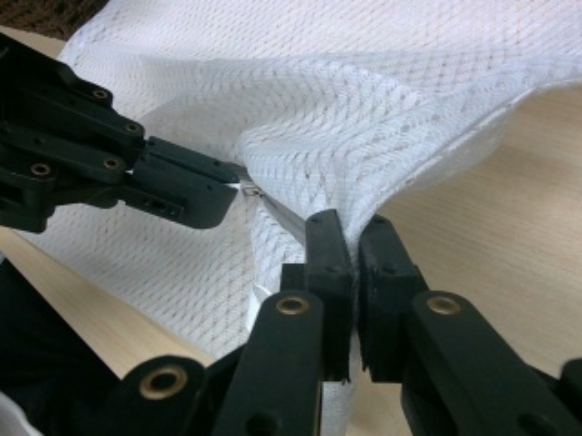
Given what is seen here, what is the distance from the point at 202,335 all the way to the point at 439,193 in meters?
0.132

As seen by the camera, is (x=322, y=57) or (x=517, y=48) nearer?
(x=517, y=48)

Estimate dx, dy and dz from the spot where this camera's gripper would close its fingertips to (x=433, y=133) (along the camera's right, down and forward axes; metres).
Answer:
(0.030, -0.033, 0.009)

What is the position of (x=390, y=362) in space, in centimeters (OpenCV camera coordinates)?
(1.9, 2.8, 7.6)

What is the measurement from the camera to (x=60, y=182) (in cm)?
14.0

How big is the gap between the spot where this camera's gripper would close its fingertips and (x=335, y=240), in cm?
2.2

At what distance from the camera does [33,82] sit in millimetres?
158

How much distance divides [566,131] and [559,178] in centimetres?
2.2

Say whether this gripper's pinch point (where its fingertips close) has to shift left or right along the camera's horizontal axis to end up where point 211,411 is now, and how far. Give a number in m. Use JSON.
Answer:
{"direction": "left", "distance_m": 0.026}

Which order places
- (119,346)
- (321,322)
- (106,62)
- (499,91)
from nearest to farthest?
(321,322) → (499,91) → (119,346) → (106,62)

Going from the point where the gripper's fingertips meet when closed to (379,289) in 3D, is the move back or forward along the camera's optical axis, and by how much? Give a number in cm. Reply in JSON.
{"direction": "back", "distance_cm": 3.7}

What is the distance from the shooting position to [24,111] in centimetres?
15.6

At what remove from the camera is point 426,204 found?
175mm

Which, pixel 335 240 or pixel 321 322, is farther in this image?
pixel 335 240

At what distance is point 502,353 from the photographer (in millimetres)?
56

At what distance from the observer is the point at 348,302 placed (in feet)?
0.254

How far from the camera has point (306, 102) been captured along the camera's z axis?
0.185m

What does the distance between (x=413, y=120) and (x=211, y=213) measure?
87 millimetres

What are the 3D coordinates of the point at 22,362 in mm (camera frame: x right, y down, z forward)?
(-230, 124, 349)

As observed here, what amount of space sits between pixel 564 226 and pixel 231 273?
0.150 m

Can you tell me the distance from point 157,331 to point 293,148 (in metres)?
0.123

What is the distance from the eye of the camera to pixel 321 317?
0.221 feet

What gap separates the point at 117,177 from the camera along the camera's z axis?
146mm

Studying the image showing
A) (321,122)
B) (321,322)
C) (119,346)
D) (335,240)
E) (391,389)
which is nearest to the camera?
(321,322)

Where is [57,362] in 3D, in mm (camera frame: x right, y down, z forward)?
(-197, 122, 342)

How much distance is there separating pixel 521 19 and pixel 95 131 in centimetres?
20.3

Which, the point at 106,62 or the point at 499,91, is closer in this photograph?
the point at 499,91
